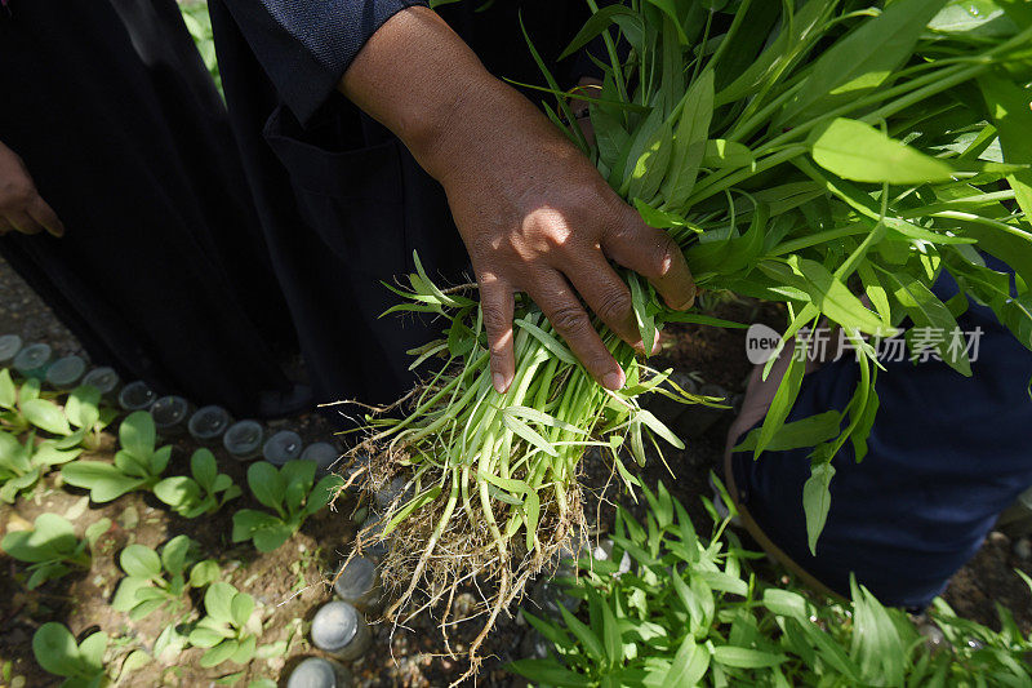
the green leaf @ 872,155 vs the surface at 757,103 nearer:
the green leaf @ 872,155
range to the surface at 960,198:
54.1 cm
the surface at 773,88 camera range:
54.2 cm
